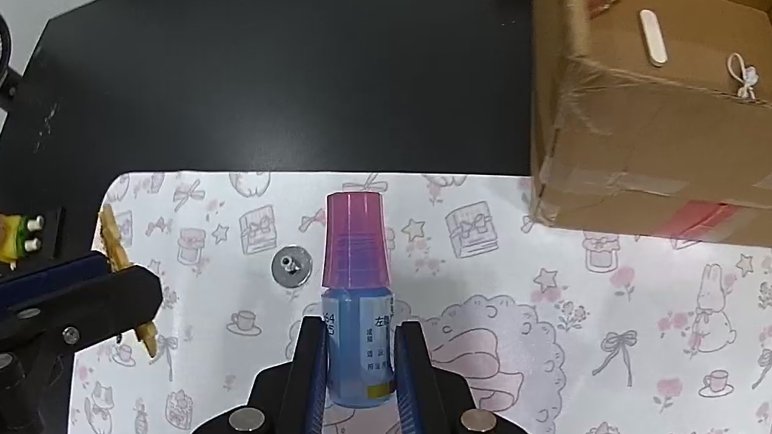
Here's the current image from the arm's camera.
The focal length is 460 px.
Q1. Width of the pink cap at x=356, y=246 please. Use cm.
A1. 1.7 cm

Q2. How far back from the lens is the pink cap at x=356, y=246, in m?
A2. 0.132 m

